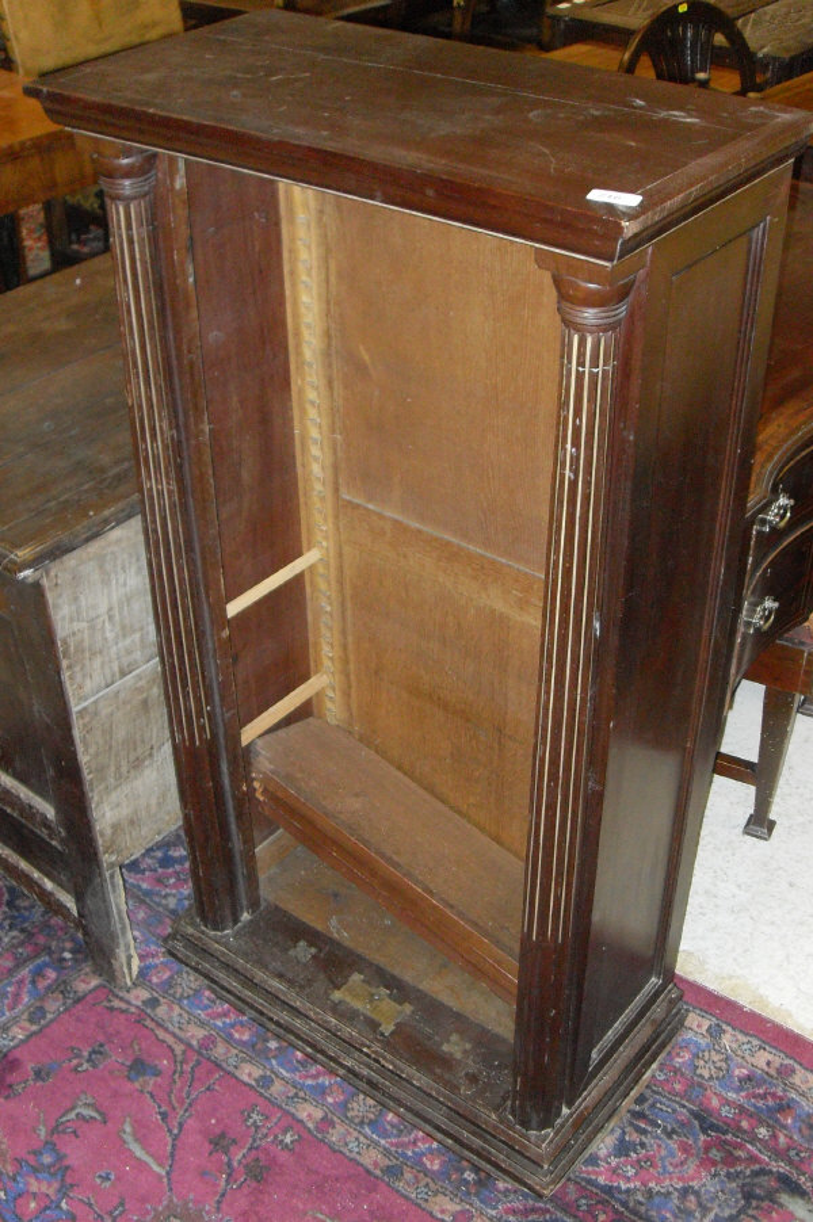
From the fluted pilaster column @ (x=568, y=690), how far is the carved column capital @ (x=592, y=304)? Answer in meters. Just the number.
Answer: 0.48
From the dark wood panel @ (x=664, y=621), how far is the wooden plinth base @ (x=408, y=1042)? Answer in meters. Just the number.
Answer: 0.79
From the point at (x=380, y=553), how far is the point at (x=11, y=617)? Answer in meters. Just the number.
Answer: 0.51
